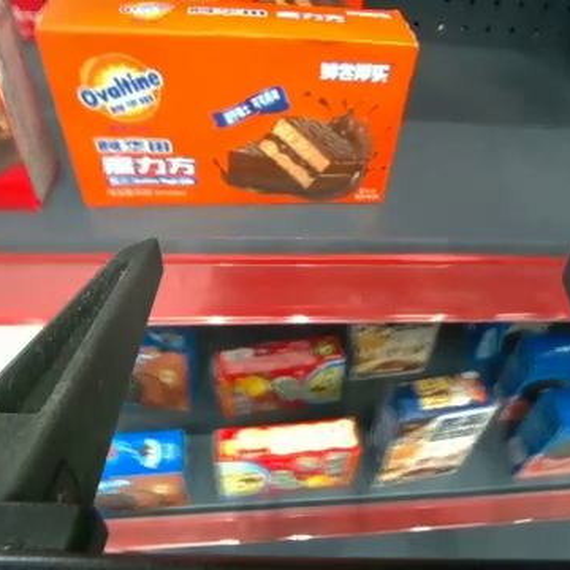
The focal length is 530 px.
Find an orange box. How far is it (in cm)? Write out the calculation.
Position in the image: (231, 102)
Endpoints: (53, 102), (403, 106)
Span in pixels = sqrt((403 - 53)**2 + (106 - 102)**2) = 350 px
True span ~ 16.5 cm
Distance from the camera = focal length * true span / span in pixels = 530 * 16.5 / 350 = 25.0 cm
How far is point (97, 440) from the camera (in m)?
0.094
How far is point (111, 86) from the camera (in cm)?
23.4
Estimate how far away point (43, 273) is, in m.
0.261
